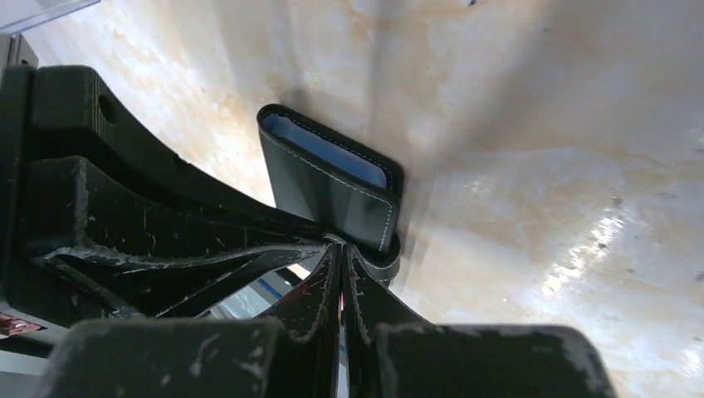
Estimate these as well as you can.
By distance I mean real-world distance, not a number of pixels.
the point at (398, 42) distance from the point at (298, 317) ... 3.2in
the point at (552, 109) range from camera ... 3.5in
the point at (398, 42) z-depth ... 4.1in
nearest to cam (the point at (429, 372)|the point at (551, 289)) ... The point at (429, 372)
